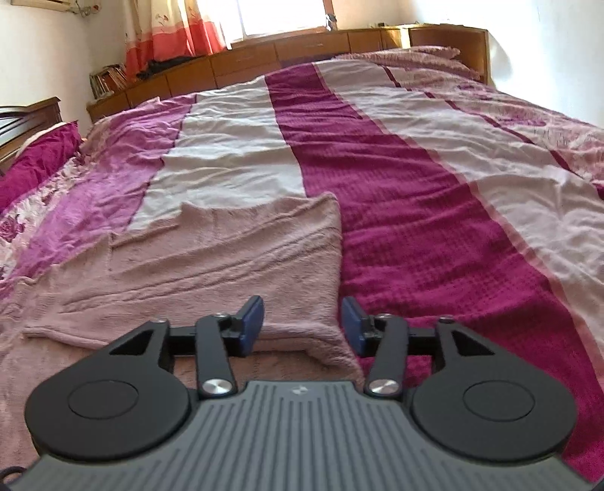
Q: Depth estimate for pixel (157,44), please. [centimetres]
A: 178.5 centimetres
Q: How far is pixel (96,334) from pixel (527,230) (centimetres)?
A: 44.0 centimetres
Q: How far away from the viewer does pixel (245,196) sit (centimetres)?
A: 38.6 centimetres
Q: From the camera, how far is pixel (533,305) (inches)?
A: 6.1 inches
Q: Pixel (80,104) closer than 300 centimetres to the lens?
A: yep
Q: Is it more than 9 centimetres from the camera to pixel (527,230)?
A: yep
